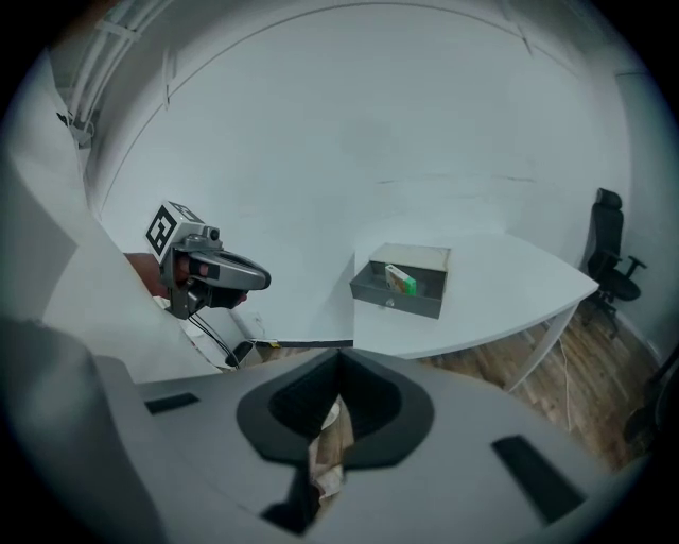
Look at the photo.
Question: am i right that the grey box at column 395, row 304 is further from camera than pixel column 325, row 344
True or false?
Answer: false

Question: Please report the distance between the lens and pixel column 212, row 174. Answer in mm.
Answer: 651 mm

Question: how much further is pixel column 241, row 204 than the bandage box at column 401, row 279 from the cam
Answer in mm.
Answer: 357 mm

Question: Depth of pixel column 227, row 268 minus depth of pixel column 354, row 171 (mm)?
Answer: -453 mm

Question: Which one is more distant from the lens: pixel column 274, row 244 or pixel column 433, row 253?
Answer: pixel column 274, row 244

